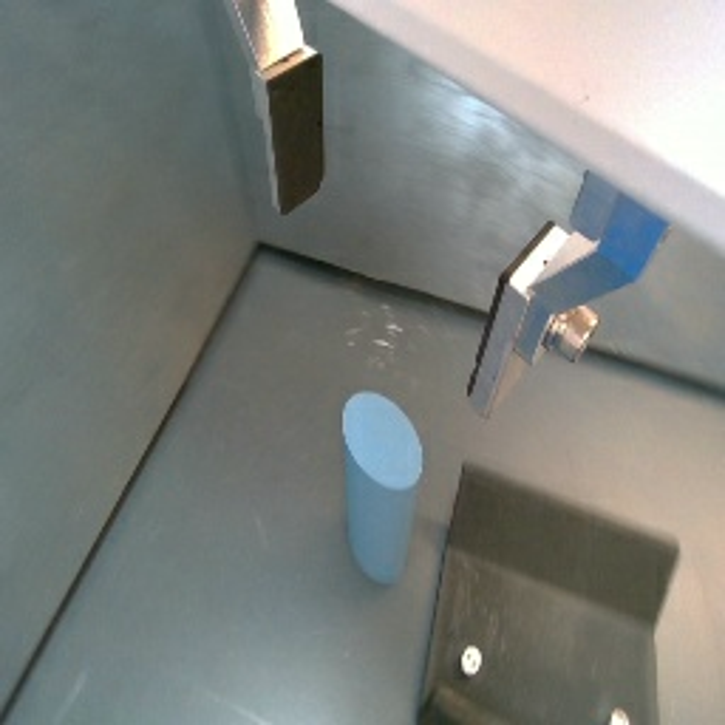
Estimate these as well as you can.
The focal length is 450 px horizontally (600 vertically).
farther object (the point at (60, 41) | the point at (363, 137))	the point at (363, 137)
nearer item, the point at (111, 488) vs the point at (443, 230)	the point at (111, 488)
camera depth of the point at (38, 632)	24.7 cm
farther object (the point at (312, 318) | the point at (647, 157))	the point at (312, 318)
3D dist the point at (647, 157) to the point at (60, 41)	34.8 cm
direct distance the point at (443, 230)–the point at (38, 632)	33.4 cm
